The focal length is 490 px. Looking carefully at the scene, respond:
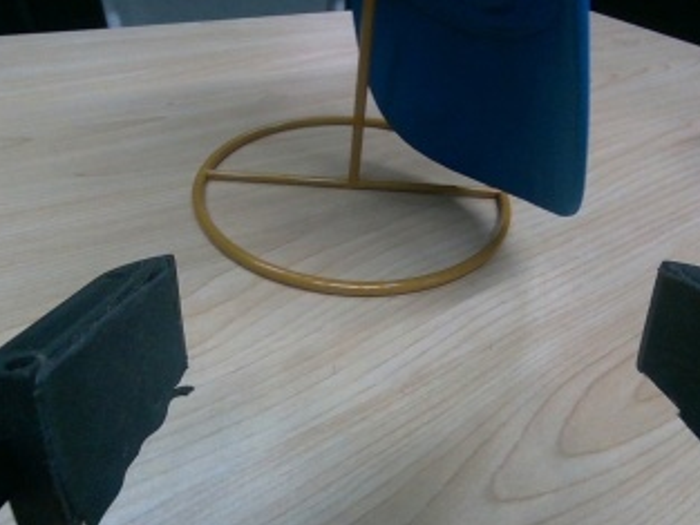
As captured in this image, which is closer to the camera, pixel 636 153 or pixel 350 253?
pixel 350 253

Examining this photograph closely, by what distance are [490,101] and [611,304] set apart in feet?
0.320

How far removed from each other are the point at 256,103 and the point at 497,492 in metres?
0.281

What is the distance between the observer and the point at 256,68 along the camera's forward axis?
38.1 cm

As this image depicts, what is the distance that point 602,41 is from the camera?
1.665ft

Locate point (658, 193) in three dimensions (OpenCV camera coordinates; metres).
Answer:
(0.177, -0.040, 0.270)

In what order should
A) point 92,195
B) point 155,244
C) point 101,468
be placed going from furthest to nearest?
point 92,195, point 155,244, point 101,468

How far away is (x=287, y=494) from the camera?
0.437 feet

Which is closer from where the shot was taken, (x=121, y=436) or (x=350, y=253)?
(x=121, y=436)

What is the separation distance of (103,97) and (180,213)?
151mm

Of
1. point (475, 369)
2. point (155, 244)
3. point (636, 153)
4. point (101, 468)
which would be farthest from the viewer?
point (636, 153)

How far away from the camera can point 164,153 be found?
27.2cm

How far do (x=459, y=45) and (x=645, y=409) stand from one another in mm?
148

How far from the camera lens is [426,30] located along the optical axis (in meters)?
0.197

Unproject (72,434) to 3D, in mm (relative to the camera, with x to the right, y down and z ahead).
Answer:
(-35, 22, 63)

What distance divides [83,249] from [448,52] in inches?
6.72

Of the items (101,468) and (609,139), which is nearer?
(101,468)

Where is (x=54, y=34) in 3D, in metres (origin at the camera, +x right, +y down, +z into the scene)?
(-0.245, -0.190, 0.409)

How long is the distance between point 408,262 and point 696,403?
142 millimetres

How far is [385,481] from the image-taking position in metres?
0.137

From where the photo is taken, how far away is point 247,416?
0.495 feet

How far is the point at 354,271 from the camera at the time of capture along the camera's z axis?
0.204 meters

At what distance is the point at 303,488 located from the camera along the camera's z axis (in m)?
0.135
